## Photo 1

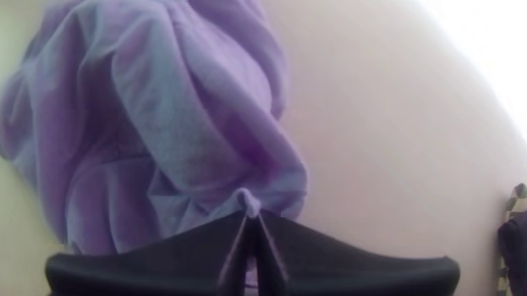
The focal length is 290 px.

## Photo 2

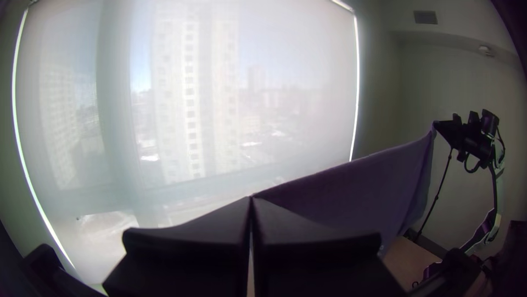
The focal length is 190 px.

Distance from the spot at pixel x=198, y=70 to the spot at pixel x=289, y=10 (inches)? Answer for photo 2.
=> Around 21.7 inches, point to point.
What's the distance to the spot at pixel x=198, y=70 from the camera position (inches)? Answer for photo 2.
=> I'd estimate 25.5 inches.
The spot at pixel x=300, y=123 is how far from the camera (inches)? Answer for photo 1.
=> It's roughly 9.1 inches from the lens.
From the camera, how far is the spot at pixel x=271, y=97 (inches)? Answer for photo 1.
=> That's 7.5 inches.
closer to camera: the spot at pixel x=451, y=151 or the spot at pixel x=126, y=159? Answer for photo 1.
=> The spot at pixel x=126, y=159 is nearer the lens.
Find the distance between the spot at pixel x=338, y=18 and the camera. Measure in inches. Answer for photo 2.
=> Roughly 33.7 inches from the viewpoint.
